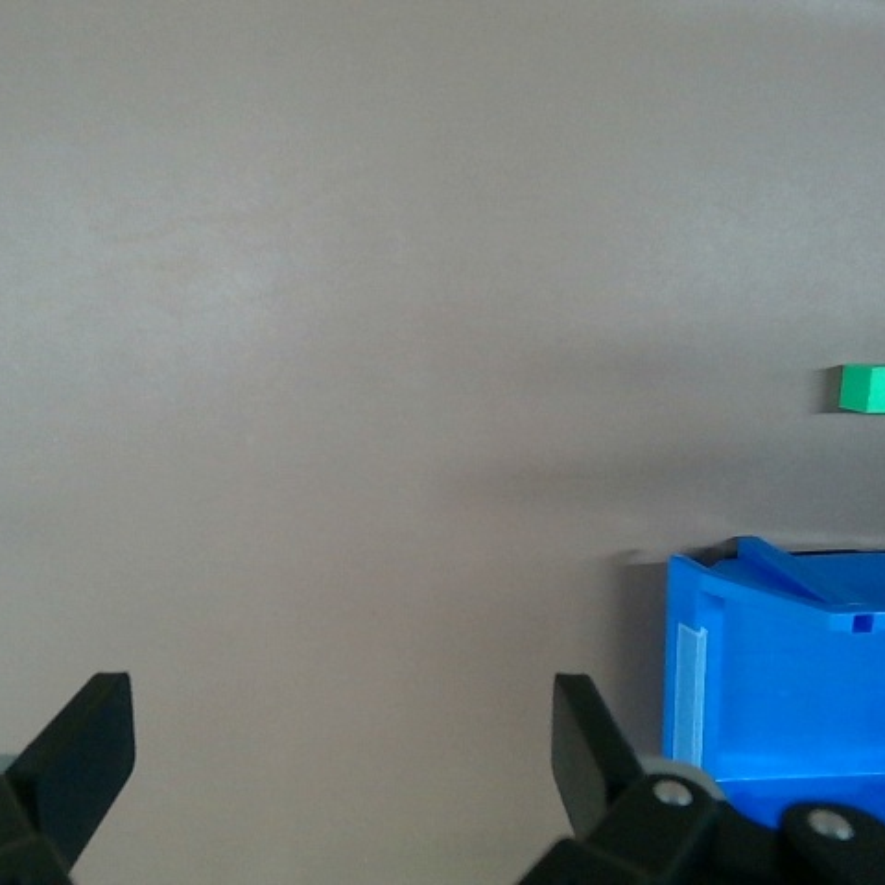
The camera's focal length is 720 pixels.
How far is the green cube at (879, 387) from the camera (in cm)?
53.6
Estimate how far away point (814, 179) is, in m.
0.535
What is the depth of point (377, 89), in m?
0.531
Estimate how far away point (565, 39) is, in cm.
52.3
